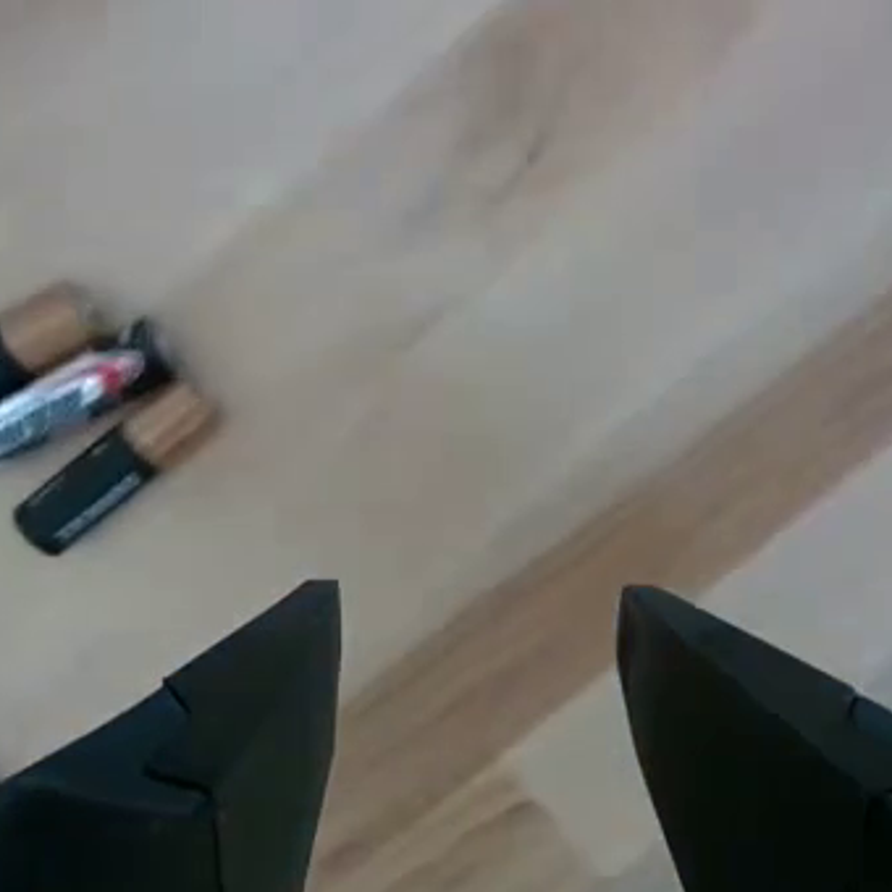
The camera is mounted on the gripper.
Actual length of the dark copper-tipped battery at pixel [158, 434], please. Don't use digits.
Five centimetres.
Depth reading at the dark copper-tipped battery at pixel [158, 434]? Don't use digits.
Nineteen centimetres.
